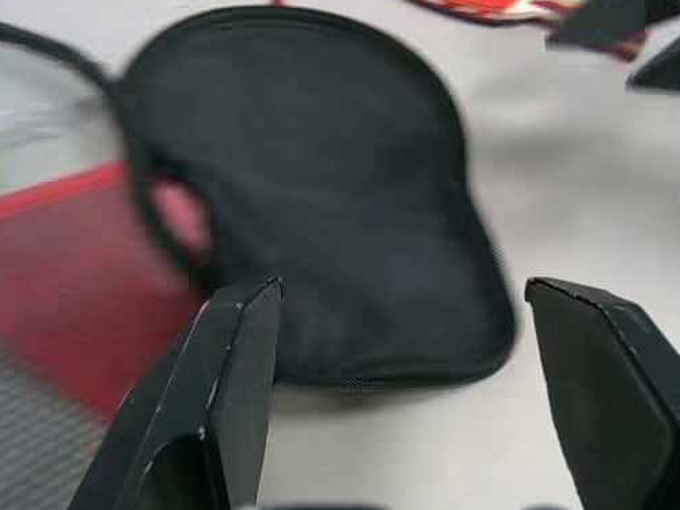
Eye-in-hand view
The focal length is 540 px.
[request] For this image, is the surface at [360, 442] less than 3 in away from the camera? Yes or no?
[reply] no
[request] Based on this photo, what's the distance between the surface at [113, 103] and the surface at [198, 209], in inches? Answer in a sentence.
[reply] The distance separating the surface at [113, 103] and the surface at [198, 209] is roughly 3.2 in.
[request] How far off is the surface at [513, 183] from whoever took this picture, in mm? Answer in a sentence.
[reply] The surface at [513, 183] has a depth from the camera of 273 mm.
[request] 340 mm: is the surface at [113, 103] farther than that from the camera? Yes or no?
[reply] no
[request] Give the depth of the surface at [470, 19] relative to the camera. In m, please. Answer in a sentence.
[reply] Seen from the camera, the surface at [470, 19] lies at a depth of 0.414 m.
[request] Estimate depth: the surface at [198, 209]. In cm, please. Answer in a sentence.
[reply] The z-distance from the camera to the surface at [198, 209] is 21.2 cm.
